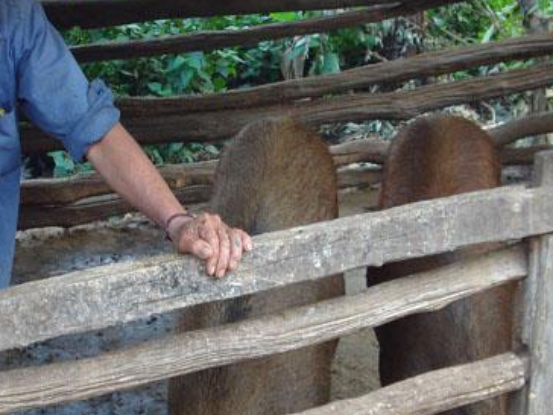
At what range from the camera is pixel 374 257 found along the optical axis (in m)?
2.94

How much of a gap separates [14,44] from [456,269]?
1316 mm

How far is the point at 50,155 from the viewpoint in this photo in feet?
25.8

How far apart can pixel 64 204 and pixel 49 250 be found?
1.40 ft

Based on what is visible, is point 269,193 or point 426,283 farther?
point 269,193

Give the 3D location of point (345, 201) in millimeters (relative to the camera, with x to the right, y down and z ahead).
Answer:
(402, -33, 7321)

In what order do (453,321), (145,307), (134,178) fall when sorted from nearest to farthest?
1. (145,307)
2. (134,178)
3. (453,321)

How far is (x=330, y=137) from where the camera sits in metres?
8.37

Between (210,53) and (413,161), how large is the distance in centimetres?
389

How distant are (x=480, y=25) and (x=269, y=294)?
5.58 meters

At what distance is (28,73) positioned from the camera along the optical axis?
3.34 meters

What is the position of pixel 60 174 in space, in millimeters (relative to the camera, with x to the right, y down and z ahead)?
(-1365, -214, 7727)

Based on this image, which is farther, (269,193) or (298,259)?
(269,193)

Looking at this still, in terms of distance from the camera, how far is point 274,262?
2838 mm

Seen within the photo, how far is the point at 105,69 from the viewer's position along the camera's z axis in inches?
325

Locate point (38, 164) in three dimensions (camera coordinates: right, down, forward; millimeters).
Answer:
(-1526, -277, 7858)

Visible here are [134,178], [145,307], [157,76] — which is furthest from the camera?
[157,76]

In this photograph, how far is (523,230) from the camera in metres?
3.09

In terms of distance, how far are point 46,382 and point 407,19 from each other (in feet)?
21.1

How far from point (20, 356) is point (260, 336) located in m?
3.00

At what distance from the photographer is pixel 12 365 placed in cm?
558

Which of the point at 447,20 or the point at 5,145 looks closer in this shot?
the point at 5,145

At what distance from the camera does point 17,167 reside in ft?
11.3
